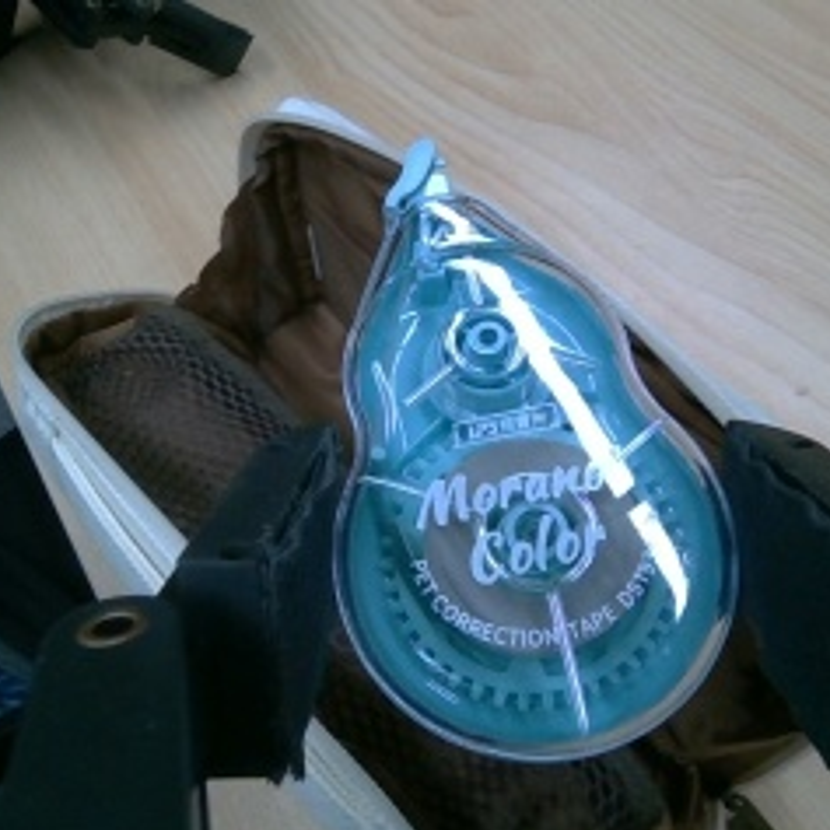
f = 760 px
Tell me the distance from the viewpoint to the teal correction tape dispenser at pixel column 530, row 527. About 80 millimetres.
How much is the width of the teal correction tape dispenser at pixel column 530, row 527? Just about 40 millimetres.
